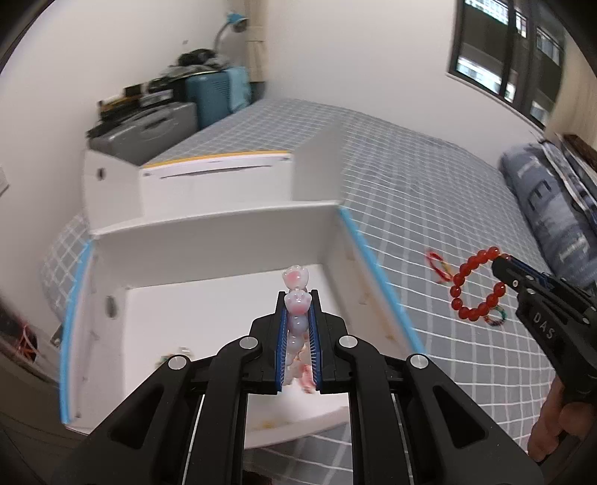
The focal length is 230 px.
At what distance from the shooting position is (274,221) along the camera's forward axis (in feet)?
0.93

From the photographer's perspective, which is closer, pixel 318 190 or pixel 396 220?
pixel 318 190

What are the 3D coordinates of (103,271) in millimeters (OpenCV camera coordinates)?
(-258, 35, 224)

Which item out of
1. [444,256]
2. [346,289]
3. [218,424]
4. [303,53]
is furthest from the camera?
[303,53]

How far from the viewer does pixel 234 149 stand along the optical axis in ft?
2.33

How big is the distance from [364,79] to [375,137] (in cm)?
37.7

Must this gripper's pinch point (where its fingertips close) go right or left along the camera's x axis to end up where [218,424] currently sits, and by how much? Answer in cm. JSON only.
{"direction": "left", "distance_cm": 1.9}

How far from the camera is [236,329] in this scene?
0.28m

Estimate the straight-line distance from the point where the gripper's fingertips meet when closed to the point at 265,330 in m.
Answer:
0.04

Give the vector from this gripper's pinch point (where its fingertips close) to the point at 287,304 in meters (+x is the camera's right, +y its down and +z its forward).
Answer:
(-0.005, -0.006, -0.022)

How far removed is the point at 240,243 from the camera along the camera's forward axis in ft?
0.96

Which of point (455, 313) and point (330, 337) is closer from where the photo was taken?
point (330, 337)

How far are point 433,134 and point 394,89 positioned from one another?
310mm

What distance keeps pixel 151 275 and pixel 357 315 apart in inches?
11.53

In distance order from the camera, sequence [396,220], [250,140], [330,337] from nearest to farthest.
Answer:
[330,337], [396,220], [250,140]

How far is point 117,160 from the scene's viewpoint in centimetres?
28.3

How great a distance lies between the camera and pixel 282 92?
1112mm

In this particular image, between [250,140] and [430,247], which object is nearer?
[430,247]

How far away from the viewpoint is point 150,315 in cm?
27.0

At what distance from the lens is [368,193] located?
0.58 metres

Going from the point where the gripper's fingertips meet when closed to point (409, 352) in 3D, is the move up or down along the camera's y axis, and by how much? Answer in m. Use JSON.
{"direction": "down", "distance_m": 0.066}

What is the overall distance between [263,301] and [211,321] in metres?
0.08

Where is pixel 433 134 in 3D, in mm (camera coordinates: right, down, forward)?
(724, -585, 954)

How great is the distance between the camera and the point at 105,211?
0.806ft

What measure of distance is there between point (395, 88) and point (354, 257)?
110.4cm

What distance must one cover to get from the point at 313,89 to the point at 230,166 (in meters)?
0.94

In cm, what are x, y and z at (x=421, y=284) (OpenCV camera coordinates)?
(22.2, 7.0, 36.4)
